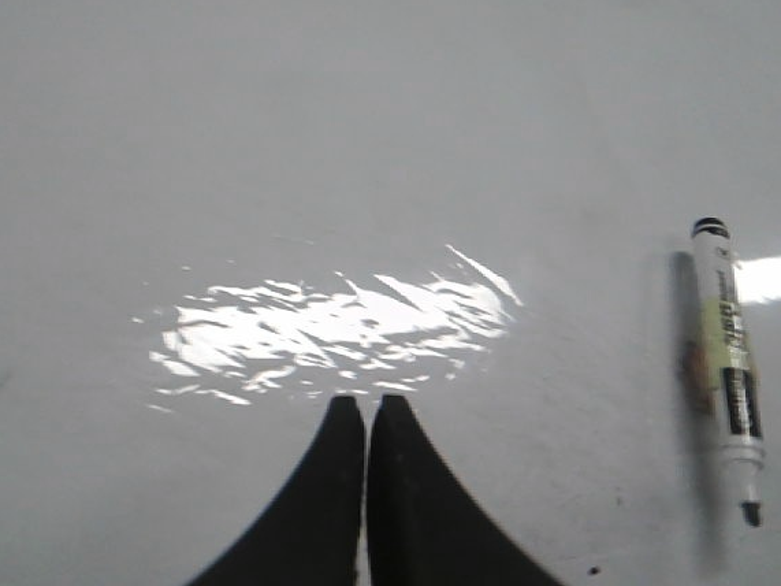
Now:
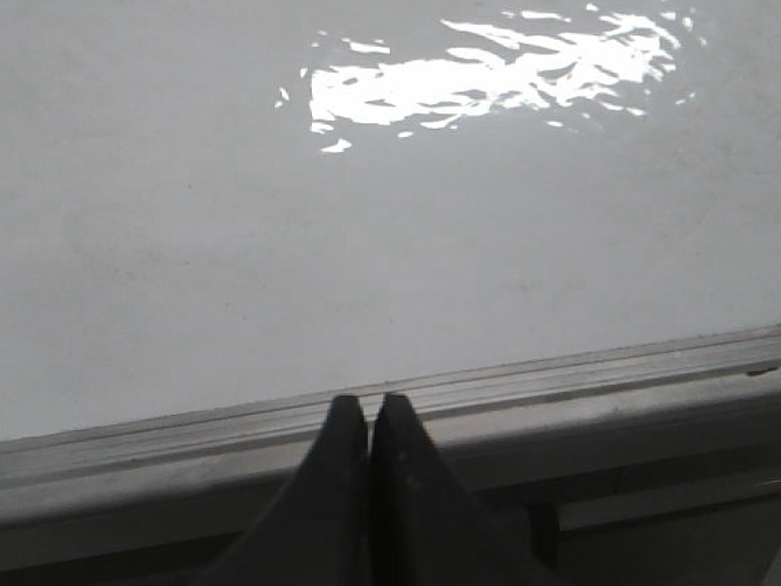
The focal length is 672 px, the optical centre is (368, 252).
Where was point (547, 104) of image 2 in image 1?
hidden
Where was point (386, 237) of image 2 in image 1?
out of view
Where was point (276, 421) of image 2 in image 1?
out of view
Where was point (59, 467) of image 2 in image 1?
out of view
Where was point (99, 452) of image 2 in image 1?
out of view
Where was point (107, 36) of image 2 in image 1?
out of view
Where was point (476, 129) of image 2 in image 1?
hidden
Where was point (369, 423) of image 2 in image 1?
on the gripper
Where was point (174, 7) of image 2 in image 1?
[28, 429]
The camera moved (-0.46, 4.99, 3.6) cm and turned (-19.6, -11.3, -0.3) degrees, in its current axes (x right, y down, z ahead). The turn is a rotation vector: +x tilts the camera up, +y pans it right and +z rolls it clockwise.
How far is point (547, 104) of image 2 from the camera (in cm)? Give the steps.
In image 1: hidden, so can't triangulate
Depth by eye: about 20.1 cm
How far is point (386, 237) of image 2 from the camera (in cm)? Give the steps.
In image 1: out of view, so can't triangulate
Depth by eye: about 18.9 cm
